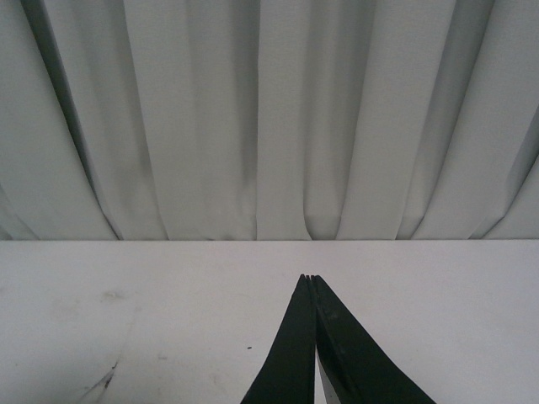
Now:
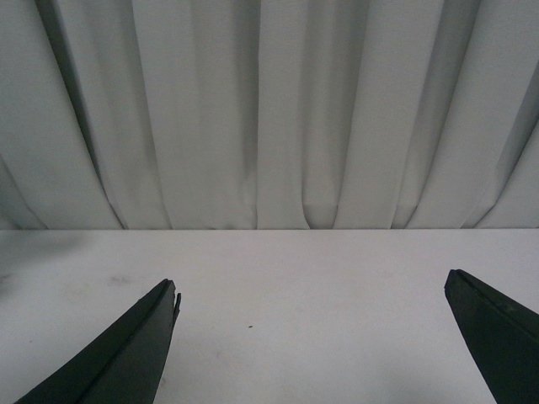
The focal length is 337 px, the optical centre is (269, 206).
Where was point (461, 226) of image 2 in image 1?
[469, 237]
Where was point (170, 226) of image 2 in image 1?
[166, 237]
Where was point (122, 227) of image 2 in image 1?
[117, 238]
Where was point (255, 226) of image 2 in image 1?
[255, 237]
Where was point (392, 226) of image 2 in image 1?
[397, 237]
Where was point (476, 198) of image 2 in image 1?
[485, 208]
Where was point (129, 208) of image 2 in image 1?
[123, 218]
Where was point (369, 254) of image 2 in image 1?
[373, 267]
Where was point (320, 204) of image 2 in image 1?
[322, 215]
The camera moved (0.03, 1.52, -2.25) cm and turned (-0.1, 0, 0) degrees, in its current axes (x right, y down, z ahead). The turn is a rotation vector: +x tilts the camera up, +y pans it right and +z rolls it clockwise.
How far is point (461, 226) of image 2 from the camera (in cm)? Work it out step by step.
In image 1: (469, 237)
Lens distortion: small
Without the rotation = (469, 237) rotated by (0.1, 0, 0) degrees = (469, 236)
Parallax in y = 236 - 226 = 10 px
Pixels from centre = 236 - 206 = 30 px
Depth = (focal length * move down - pixels from centre * move ahead) / parallax = (337 * 1.52 - 30 * (-2.25)) / 10 = (512.24 - (-67.5)) / 10 = 579.74 / 10 = 58.0 cm
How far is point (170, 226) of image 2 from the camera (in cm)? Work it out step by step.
In image 1: (166, 237)
Lens distortion: small
Without the rotation = (166, 237) rotated by (0.1, 0, 0) degrees = (166, 236)
Parallax in y = 236 - 226 = 10 px
Pixels from centre = 236 - 206 = 30 px
Depth = (focal length * move down - pixels from centre * move ahead) / parallax = (337 * 1.52 - 30 * (-2.25)) / 10 = (512.24 - (-67.5)) / 10 = 579.74 / 10 = 58.0 cm
